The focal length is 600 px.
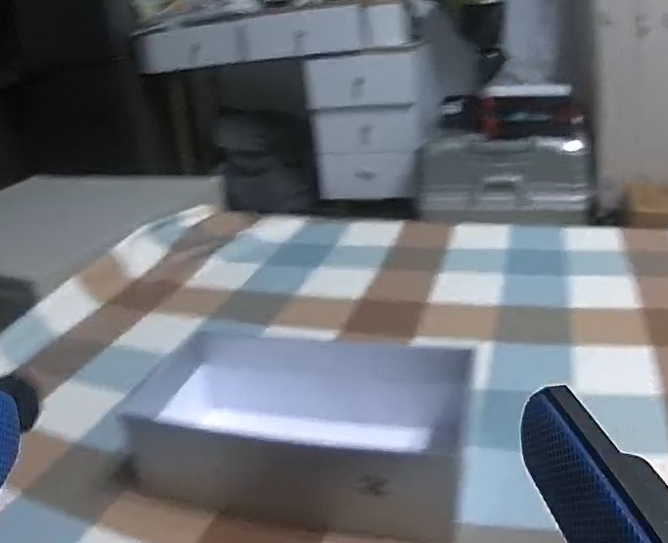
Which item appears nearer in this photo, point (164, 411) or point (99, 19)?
point (164, 411)

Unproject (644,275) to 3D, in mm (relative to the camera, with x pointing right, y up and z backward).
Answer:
(298, -10, -527)

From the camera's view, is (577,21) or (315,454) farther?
(577,21)

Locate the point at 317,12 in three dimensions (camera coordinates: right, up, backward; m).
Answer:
(-0.039, 0.785, -1.721)

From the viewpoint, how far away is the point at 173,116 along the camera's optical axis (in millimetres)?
2187

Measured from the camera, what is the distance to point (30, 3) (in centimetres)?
196.6

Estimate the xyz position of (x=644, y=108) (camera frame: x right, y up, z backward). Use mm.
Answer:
(898, 439, -1518)

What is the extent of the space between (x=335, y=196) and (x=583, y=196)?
0.826 metres

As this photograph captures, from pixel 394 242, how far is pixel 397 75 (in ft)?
4.009

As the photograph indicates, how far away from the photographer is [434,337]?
48.0cm

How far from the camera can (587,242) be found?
0.616 meters

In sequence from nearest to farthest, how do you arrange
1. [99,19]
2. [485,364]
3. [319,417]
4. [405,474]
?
[405,474]
[319,417]
[485,364]
[99,19]

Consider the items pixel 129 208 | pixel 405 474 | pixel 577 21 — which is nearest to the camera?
pixel 405 474

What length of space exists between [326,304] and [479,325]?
0.143 m

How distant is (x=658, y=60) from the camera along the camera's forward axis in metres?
1.452

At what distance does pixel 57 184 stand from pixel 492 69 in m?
1.522

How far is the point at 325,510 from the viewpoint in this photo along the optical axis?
0.296m

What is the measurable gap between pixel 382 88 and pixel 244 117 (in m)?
0.667

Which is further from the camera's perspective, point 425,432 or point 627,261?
point 627,261

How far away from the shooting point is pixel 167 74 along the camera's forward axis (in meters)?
2.108

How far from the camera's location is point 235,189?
2.170 m

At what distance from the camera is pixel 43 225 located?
0.706 m

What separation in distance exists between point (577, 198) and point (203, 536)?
1423 mm
